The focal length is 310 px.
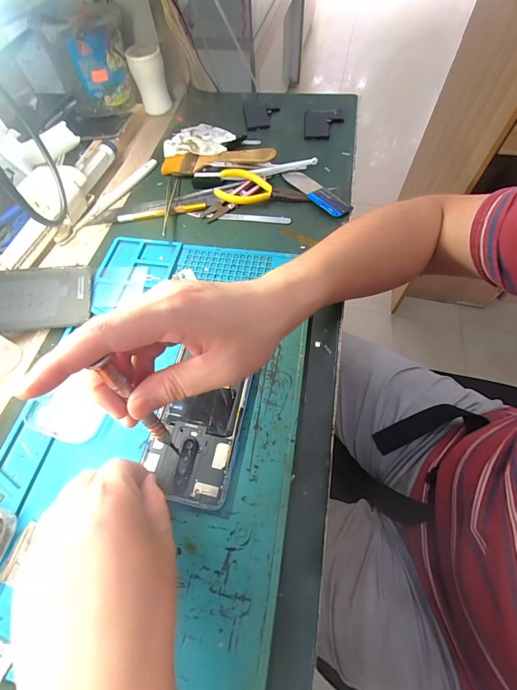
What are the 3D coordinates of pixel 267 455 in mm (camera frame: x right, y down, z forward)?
(7, 89, 263)

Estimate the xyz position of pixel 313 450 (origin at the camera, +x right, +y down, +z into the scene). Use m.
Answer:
(0.045, 0.085, 0.263)

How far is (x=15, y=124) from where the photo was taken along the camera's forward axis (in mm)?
430

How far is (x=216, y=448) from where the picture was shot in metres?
0.260

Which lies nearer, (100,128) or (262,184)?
(262,184)

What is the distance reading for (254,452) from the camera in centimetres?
26.5

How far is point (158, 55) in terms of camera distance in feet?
1.436

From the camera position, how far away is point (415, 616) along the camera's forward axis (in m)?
0.363

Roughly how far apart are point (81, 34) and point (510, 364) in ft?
4.506

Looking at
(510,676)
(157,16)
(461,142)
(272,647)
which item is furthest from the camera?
(461,142)

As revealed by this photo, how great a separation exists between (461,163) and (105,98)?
787mm

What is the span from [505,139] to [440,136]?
1.121 feet

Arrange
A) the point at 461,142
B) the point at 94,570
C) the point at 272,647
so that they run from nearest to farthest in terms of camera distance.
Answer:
the point at 94,570 → the point at 272,647 → the point at 461,142

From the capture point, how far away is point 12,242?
38.2cm

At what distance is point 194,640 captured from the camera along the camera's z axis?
217 millimetres

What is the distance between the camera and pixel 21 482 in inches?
10.26

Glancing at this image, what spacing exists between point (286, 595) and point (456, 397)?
1.302 feet

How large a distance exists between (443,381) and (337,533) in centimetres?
28.3

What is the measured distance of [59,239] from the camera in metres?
0.379

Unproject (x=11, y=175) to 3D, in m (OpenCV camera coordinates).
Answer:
(-0.322, -0.222, 0.379)

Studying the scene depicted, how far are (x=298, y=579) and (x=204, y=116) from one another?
0.609 metres

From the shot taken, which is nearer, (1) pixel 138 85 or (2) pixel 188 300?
(2) pixel 188 300

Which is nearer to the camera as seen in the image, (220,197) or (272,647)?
(272,647)
